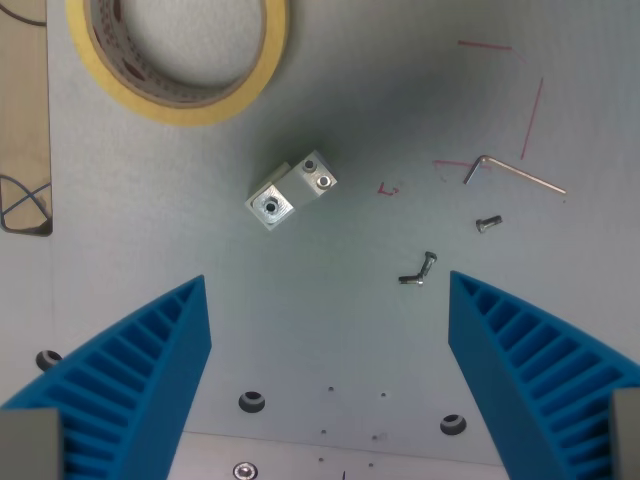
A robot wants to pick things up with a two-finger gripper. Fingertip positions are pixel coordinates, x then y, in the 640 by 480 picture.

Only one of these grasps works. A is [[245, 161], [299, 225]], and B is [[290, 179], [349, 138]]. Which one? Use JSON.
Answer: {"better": "A", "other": "finger_hits_object"}

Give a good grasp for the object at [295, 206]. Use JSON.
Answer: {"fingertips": [[264, 150], [316, 208]]}

